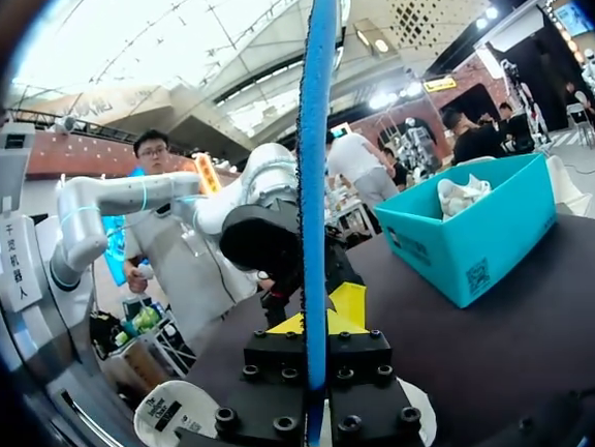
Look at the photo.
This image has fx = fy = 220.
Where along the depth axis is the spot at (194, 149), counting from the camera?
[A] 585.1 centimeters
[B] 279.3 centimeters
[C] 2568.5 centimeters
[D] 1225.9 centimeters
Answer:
A
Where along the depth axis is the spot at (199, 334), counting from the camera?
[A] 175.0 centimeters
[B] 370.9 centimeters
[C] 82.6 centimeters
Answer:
C
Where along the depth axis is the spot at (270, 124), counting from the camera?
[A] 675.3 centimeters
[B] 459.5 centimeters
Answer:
A
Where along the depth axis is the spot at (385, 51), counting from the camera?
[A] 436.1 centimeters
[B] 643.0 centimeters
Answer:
A
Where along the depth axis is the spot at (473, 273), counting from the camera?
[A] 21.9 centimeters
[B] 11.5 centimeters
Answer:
A
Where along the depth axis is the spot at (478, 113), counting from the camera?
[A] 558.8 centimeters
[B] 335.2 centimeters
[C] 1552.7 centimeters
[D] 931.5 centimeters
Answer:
B
